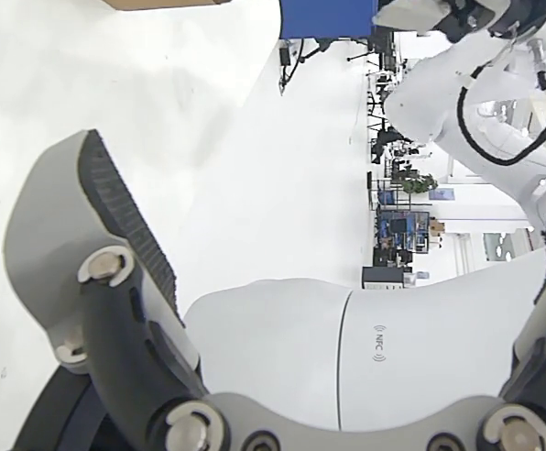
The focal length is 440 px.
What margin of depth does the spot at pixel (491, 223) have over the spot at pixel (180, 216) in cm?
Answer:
594.0cm
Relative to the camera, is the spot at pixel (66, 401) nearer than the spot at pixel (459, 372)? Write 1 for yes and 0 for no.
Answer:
1
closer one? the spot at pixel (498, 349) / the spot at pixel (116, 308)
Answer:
the spot at pixel (116, 308)
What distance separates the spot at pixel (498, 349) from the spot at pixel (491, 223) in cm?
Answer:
674.9cm
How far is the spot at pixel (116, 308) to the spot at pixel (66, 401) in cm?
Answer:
2.2cm
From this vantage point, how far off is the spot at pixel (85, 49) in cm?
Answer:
31.3cm
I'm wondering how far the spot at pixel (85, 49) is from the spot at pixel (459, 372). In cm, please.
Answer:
41.9cm
